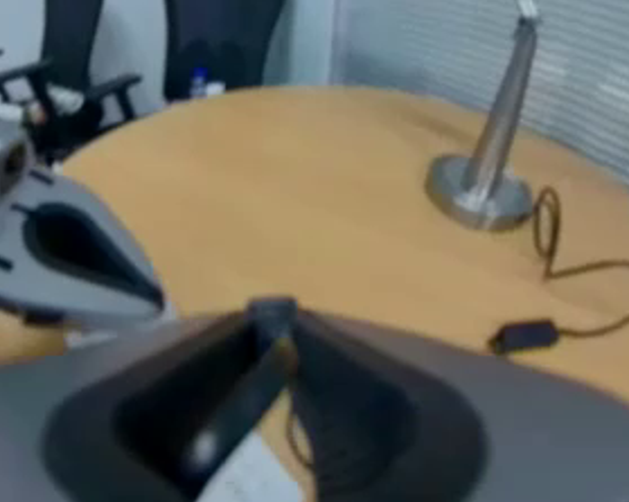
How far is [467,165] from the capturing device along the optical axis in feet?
1.451

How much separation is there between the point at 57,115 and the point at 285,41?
924 millimetres

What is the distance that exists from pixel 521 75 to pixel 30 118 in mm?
1589

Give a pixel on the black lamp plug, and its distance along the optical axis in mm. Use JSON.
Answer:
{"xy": [526, 338], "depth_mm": 306}

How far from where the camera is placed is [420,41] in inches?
29.34

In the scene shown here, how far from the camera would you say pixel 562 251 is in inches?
16.37

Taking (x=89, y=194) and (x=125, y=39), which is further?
(x=125, y=39)

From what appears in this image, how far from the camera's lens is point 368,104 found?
0.685 m

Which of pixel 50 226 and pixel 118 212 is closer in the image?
pixel 50 226

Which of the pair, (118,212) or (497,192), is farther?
(497,192)

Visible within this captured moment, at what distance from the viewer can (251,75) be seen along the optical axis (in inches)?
41.22

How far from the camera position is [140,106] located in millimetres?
1704

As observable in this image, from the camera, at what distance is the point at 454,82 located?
75.0cm

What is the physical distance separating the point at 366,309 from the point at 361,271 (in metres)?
0.047

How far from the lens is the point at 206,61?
3.475 ft

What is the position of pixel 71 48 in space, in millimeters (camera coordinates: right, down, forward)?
(-1027, -798, 1017)

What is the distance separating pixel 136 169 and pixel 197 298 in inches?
9.99

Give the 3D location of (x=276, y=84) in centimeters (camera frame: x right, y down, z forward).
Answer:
(-14.7, -66.9, 124.5)
